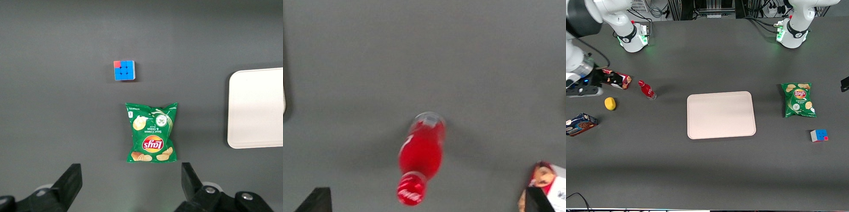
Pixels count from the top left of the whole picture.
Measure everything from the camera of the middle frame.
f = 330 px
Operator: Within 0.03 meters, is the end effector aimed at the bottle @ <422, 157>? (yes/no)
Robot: No
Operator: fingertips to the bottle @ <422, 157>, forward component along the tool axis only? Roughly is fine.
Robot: About 21 centimeters
